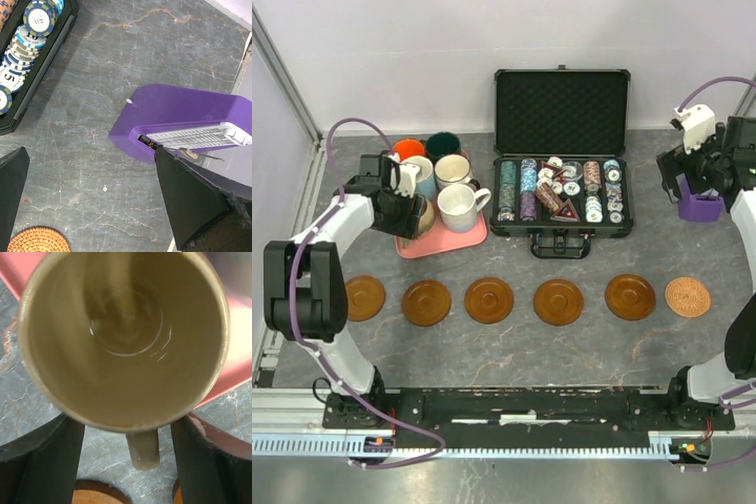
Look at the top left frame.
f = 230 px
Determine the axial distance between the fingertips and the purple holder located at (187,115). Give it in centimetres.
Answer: 6.9cm.
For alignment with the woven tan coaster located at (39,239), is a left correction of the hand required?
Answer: Yes.
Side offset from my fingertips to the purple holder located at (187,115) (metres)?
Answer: Right by 0.094m.
